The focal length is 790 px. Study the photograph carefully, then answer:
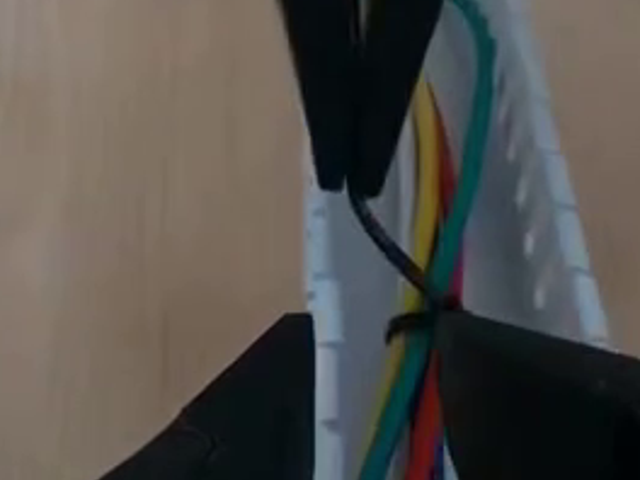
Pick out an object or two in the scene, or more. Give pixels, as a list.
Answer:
- cables [410, 423]

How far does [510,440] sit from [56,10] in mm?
239

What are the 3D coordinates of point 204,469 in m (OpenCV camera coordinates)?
(-0.009, 0.018, 0.063)

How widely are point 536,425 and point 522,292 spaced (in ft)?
0.383

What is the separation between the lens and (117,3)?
10.57 inches

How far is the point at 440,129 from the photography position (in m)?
0.223

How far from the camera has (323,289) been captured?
0.616 ft

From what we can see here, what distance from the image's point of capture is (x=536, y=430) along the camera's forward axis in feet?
0.246

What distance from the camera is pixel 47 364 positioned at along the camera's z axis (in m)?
0.189

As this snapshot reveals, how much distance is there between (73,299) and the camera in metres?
0.199

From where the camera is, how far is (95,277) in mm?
203

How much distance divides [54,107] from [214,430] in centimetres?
19.4

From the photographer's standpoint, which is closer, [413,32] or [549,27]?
[413,32]

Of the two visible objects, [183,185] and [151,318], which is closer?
[151,318]

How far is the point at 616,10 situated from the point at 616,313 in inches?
4.58

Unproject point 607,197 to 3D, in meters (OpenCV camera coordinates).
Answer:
(0.077, -0.012, 0.211)

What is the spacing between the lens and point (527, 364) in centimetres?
8.1

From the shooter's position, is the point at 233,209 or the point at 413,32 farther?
the point at 233,209
